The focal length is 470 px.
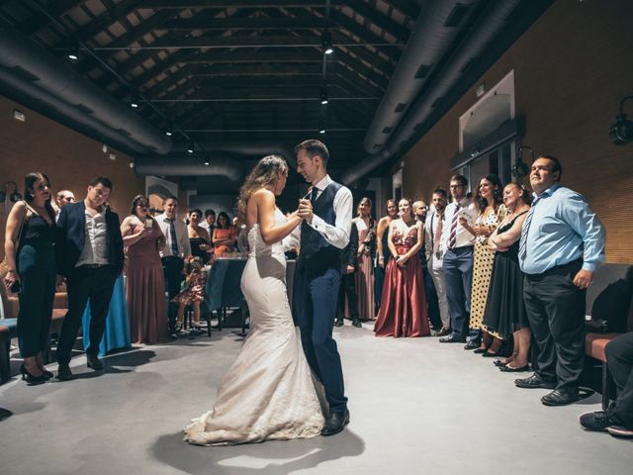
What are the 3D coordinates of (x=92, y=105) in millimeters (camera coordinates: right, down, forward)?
(-3553, -2094, 7488)

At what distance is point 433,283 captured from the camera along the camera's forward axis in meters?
5.80

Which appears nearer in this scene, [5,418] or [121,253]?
[5,418]

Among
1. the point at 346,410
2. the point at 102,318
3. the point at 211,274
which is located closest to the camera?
the point at 346,410

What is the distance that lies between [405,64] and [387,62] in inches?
112

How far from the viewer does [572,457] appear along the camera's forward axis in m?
2.16

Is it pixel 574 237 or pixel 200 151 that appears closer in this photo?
pixel 574 237

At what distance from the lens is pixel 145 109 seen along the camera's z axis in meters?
12.0

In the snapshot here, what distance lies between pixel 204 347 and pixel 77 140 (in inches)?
257

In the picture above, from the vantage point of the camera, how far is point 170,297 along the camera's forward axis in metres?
5.55

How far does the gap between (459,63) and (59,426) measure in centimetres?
563

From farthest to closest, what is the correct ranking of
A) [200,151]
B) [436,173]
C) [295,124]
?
[295,124] > [200,151] > [436,173]

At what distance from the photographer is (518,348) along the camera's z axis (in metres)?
3.78

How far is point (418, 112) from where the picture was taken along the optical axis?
8.02 meters

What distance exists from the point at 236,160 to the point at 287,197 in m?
2.74

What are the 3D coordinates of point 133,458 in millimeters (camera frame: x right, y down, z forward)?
(-856, 1032, 2203)

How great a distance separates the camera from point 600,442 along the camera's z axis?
91.8 inches

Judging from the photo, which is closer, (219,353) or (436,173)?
(219,353)

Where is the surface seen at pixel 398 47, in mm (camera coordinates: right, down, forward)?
(1441, -3344, 8336)

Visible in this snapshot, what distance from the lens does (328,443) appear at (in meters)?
2.33

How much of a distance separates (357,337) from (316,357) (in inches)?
110

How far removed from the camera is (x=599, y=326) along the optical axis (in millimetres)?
3039

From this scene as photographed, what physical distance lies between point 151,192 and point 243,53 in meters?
6.00
